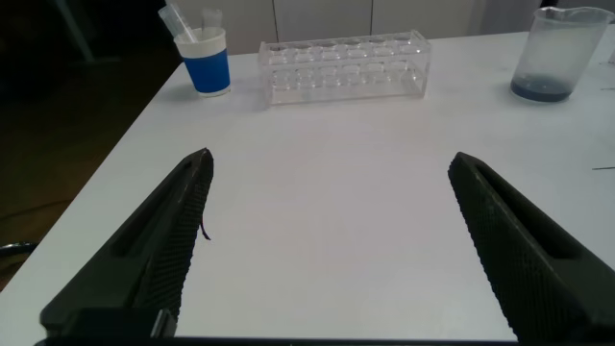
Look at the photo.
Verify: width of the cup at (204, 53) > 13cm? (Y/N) N
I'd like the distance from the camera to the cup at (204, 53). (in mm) About 459mm
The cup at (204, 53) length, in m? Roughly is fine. About 0.11m
